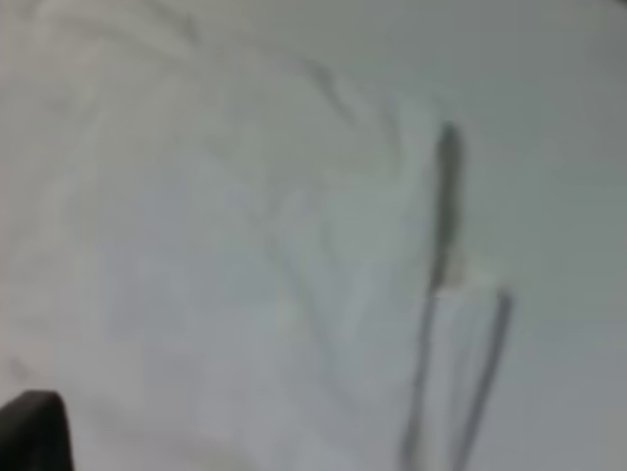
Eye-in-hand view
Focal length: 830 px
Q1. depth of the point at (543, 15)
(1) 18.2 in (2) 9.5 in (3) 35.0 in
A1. (1) 18.2 in

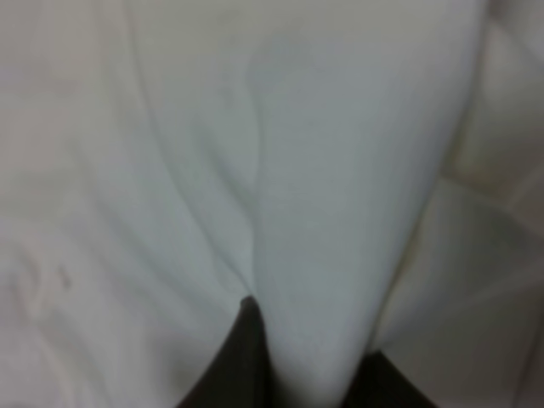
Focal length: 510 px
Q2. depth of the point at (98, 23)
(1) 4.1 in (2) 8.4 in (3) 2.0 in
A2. (2) 8.4 in

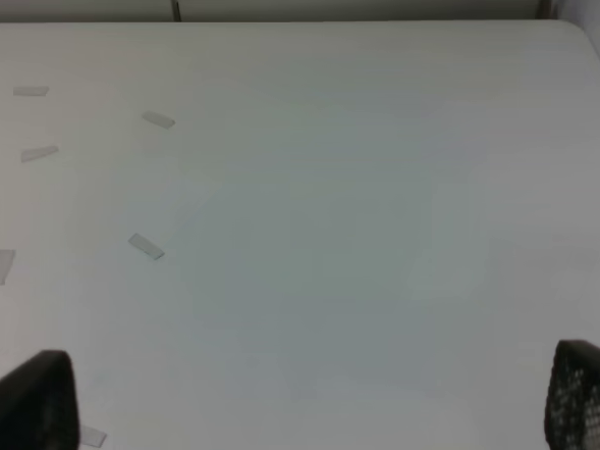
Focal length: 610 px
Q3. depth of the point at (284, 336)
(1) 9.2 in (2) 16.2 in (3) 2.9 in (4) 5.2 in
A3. (2) 16.2 in

